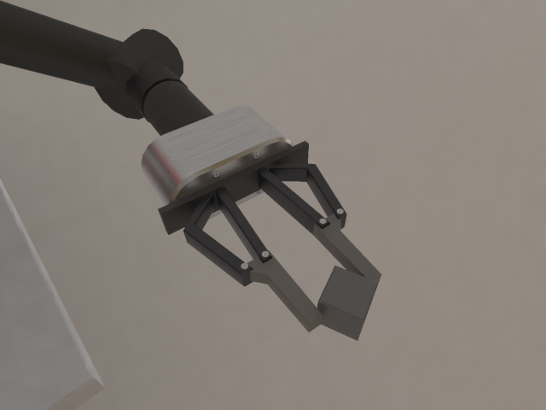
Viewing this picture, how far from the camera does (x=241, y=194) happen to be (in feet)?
0.963

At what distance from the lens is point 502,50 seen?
2172 millimetres

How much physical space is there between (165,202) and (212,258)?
5.8 cm

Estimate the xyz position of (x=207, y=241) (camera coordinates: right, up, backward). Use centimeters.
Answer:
(-4.2, -2.3, -24.6)

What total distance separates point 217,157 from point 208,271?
3.264 ft

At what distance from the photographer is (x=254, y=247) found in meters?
0.241

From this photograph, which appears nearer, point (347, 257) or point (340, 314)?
point (340, 314)

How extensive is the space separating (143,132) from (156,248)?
68.0cm

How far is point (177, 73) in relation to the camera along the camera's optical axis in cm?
42.1

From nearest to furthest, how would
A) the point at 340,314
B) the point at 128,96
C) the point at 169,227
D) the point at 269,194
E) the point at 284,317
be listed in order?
the point at 340,314, the point at 169,227, the point at 269,194, the point at 128,96, the point at 284,317

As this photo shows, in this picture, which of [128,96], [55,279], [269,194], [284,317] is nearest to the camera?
[269,194]

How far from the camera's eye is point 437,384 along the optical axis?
0.973 meters

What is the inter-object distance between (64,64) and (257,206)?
107.9cm

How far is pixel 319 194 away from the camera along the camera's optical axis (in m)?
0.279

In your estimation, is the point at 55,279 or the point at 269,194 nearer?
the point at 269,194

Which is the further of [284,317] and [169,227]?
[284,317]

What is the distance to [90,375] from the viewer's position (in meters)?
0.346

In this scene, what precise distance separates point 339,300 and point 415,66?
216.8 centimetres

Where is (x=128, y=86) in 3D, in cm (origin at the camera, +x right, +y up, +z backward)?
(-14.1, 11.5, -37.1)

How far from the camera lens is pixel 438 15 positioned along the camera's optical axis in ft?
8.279

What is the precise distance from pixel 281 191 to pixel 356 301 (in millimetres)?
98

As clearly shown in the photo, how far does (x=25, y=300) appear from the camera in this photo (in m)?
0.399

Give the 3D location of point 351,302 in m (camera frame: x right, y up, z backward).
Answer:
(0.043, -0.053, -0.209)
